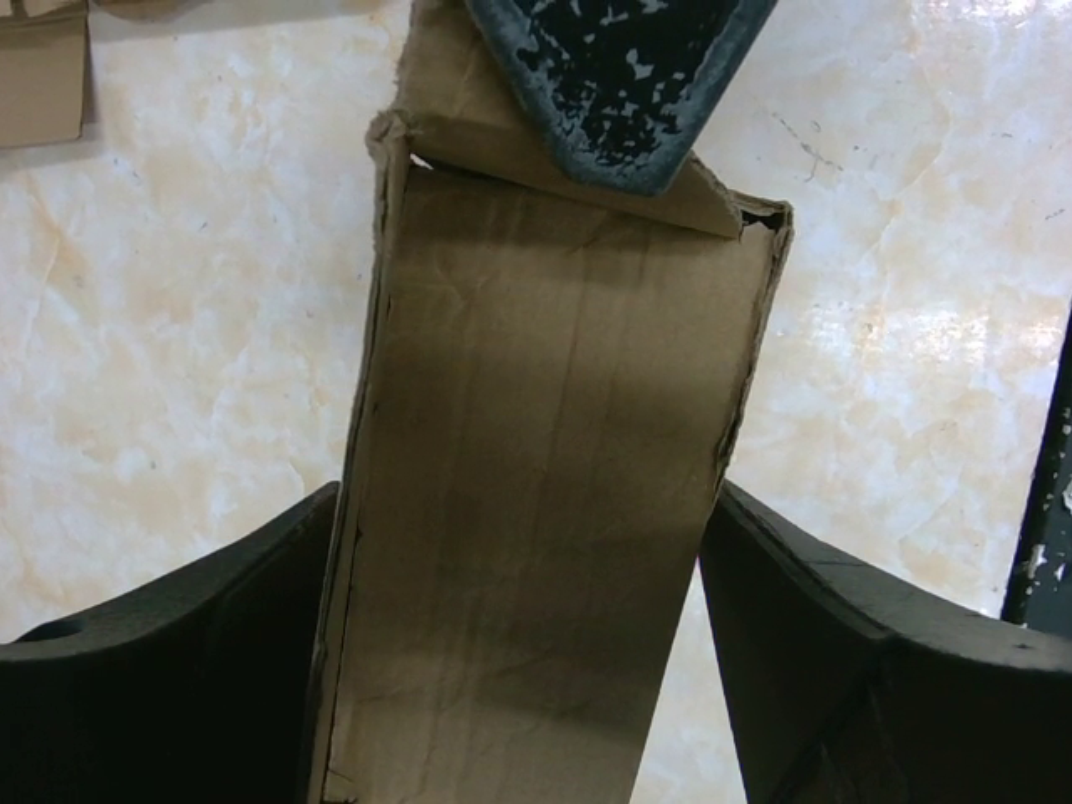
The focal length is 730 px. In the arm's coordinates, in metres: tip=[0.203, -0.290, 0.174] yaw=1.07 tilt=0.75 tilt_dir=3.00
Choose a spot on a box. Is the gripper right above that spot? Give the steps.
Box: pixel (572, 300)
Spot straight below the gripper: (527, 495)
Offset right in the picture ≈ 0.017 m
Offset up in the picture ≈ 0.041 m
Picture right, in the arm's axes = (cos(yaw), sin(yaw)) = (cos(1.07), sin(1.07)) = (0.480, 0.877)
Picture up, in the arm's axes = (-sin(yaw), cos(yaw)) = (-0.877, 0.480)
Move = offset right × picture right + offset up × picture up = 0.017 × (0.480, 0.877) + 0.041 × (-0.877, 0.480) = (-0.028, 0.035) m
Target = tip + move = (0.203, -0.290) + (-0.028, 0.035) = (0.175, -0.255) m
Distance to move = √((-0.028)² + 0.035²) = 0.045 m
Lined up (within 0.02 m)? 0.045 ≥ 0.02, so no
